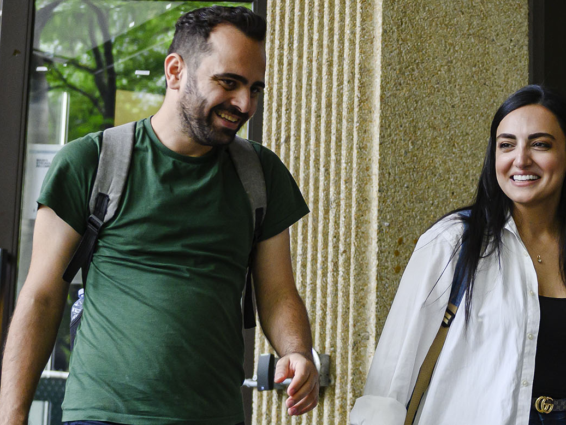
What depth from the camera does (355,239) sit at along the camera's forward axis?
10.8 feet

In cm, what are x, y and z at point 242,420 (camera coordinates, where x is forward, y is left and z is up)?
(213, 9, -44)

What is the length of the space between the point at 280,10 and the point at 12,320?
2.02 metres

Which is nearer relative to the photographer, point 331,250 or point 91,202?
point 91,202

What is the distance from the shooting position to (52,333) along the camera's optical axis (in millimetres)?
2124

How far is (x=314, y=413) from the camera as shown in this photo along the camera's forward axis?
3.39m

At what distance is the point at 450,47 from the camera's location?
350 cm

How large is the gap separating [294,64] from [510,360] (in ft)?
5.17

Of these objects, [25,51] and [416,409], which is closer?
[416,409]

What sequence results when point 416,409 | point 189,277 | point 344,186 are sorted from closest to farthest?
point 189,277 < point 416,409 < point 344,186

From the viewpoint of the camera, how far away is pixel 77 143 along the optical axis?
213 centimetres

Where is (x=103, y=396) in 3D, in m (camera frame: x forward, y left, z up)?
(1.99, 0.36, -0.37)

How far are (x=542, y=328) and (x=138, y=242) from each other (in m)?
1.07

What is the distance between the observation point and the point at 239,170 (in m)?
2.22

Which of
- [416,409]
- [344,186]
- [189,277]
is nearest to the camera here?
[189,277]

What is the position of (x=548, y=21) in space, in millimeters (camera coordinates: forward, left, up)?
(3609, -923, 665)

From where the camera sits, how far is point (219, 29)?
6.90ft

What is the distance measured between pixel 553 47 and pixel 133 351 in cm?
219

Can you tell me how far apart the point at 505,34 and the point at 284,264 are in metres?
1.68

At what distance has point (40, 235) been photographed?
82.3 inches

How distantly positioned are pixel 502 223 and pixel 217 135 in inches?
36.6

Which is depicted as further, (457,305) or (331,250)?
(331,250)

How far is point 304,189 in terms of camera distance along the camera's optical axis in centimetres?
353
